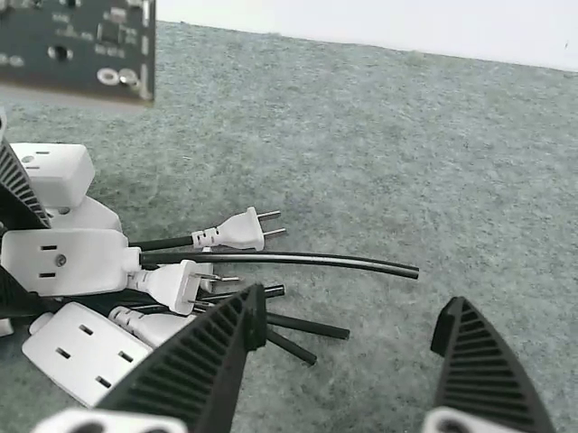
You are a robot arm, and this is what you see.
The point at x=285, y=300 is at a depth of 20.7 cm.
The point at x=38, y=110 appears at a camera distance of 27.4 cm.
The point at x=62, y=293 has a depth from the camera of 18.2 cm.
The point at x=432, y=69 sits 34.5 cm from the camera.
